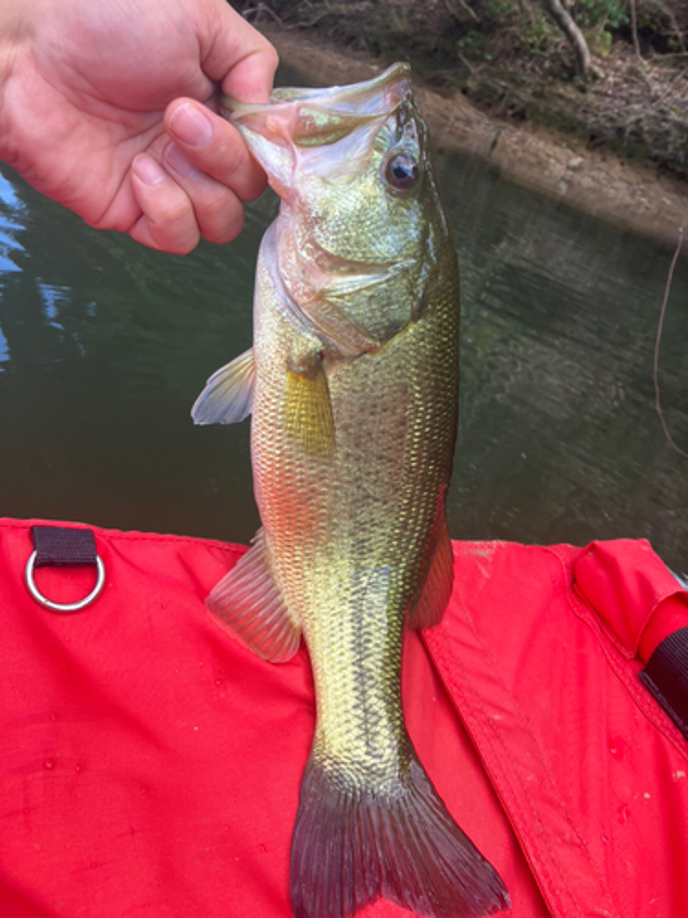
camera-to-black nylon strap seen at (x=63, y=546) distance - 351 millimeters.
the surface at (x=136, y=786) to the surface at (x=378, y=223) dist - 255 millimeters.
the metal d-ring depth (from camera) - 340 millimeters.
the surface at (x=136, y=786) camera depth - 312 millimeters.
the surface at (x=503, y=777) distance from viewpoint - 382 millimeters.
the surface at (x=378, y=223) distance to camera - 372 millimeters.
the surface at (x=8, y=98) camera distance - 373 millimeters.
